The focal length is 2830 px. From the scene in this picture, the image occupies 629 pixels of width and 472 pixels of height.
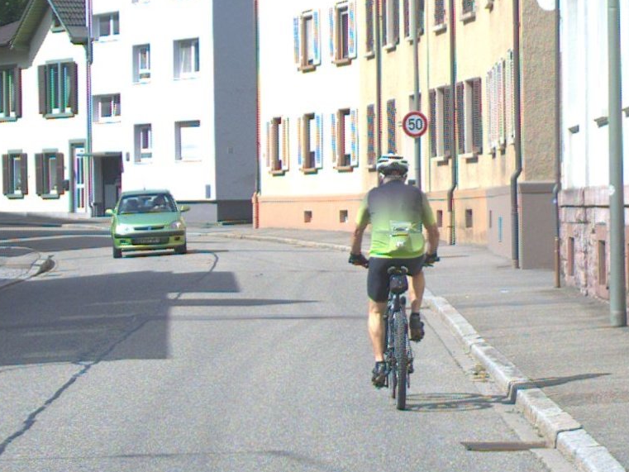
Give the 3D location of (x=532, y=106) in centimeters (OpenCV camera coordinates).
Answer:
(389, -229, 5054)

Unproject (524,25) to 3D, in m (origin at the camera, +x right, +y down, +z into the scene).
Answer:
(3.89, -3.88, 52.37)

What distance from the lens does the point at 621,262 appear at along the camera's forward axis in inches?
1265

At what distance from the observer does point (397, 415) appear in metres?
19.2

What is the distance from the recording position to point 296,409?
19.6 metres

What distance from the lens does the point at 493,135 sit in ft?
194

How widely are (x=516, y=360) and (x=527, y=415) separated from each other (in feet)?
13.8

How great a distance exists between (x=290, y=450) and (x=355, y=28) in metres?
61.2

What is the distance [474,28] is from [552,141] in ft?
53.4

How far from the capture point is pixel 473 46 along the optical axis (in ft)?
202

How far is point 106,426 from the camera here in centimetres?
1829

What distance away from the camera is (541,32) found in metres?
47.8

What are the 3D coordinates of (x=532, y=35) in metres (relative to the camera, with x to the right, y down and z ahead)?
(3.84, -3.50, 49.72)

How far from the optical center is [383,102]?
2952 inches

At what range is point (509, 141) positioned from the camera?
188 feet
